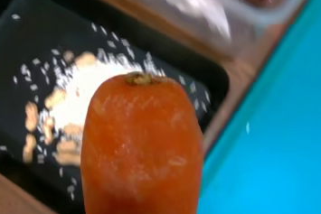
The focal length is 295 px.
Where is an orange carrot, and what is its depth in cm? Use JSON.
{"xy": [139, 170], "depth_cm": 6.7}
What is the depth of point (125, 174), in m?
0.068
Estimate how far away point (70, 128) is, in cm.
29.6
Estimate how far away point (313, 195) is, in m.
0.271
